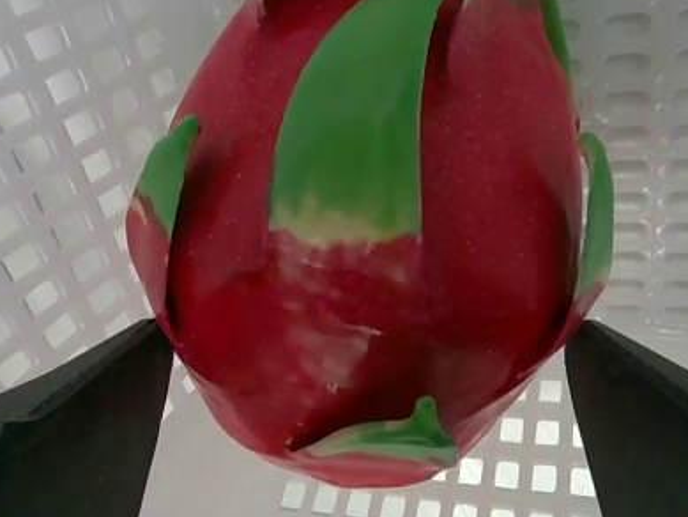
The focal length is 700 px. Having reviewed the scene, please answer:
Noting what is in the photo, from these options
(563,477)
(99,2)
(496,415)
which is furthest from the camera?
(563,477)

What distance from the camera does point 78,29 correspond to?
16.5cm

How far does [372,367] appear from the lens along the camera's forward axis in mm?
110

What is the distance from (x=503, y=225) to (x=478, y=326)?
1.6 centimetres

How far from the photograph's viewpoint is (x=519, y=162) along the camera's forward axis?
0.362 ft

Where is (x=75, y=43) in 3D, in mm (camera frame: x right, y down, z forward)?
(-64, -51, 165)

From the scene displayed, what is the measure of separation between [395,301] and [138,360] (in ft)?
0.18

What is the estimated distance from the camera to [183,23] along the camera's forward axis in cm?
19.0

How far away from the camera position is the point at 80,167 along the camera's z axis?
0.563 ft

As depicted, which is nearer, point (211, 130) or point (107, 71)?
point (211, 130)

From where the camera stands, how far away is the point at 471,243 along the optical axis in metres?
0.11

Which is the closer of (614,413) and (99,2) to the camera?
(614,413)

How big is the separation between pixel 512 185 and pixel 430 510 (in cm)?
11.9

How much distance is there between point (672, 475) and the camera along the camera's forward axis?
96 mm

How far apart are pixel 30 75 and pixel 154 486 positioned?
0.379 ft

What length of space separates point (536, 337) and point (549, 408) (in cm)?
9.7

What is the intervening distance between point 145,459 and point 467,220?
3.07 inches

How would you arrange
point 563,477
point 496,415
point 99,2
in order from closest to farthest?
point 496,415 → point 99,2 → point 563,477

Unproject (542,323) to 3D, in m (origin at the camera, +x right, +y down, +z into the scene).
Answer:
(0.034, 0.011, 0.116)

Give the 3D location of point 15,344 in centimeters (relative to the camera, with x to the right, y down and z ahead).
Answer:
(-7.6, 2.0, 16.3)

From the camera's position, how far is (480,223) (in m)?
0.11

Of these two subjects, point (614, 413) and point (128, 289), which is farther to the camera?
point (128, 289)

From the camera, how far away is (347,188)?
0.341 feet
